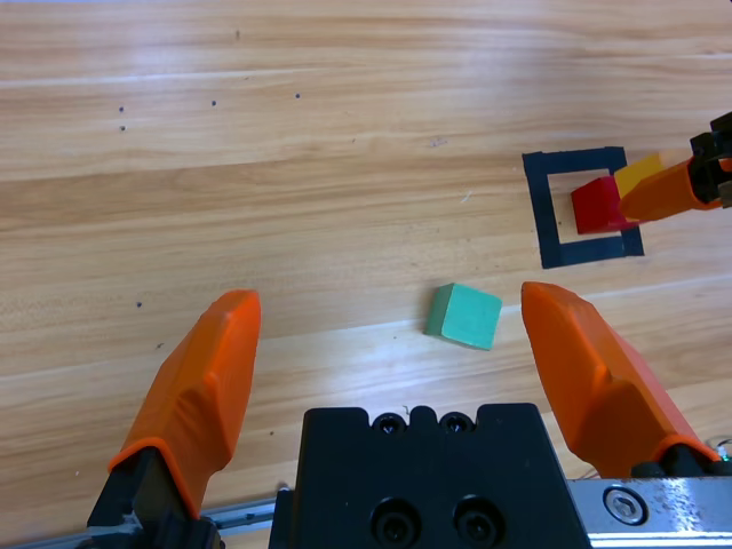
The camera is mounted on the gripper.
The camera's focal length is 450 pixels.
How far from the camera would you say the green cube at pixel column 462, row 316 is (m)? Looks like 0.326 m.
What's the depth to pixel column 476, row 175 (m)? 0.386 m, roughly.
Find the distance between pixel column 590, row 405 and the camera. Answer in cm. It's 10.0 cm away.
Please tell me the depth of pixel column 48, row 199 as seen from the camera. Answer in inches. I'd say 13.0 in.
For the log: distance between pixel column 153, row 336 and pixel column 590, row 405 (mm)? It comes to 308 mm.
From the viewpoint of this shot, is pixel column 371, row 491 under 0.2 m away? yes
